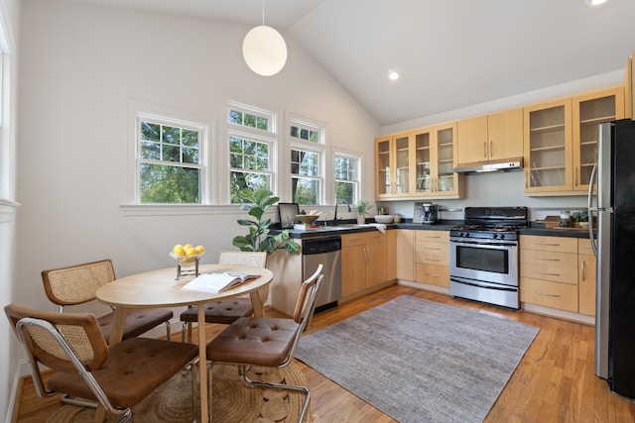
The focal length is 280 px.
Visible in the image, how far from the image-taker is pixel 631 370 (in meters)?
1.79

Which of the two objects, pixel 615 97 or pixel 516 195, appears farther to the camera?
pixel 516 195

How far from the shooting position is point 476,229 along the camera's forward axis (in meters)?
3.60

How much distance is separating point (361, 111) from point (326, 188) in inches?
62.6

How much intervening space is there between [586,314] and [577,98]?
2348mm

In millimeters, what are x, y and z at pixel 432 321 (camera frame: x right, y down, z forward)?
(1199, 1153, 2975)

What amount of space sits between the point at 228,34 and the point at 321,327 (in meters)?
3.33

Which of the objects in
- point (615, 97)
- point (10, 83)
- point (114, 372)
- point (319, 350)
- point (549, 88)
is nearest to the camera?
point (114, 372)

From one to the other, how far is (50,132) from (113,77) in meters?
0.66

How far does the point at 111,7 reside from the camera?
94.4 inches

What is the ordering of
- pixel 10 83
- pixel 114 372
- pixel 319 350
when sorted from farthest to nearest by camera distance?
pixel 319 350 > pixel 10 83 > pixel 114 372

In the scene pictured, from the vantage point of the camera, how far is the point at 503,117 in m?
3.68

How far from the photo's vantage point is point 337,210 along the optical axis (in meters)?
4.43

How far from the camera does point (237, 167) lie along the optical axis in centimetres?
333

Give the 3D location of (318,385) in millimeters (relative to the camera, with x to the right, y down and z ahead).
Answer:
(10, 1185, 1929)

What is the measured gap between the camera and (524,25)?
298cm

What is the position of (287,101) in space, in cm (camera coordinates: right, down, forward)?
(-40, -145, 373)

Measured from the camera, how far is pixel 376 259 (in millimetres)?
3980

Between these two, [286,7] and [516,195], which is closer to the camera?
[286,7]

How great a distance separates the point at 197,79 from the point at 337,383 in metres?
3.05

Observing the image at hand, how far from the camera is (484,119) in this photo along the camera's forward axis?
12.6 feet

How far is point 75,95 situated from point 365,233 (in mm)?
3230

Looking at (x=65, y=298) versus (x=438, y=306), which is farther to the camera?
(x=438, y=306)
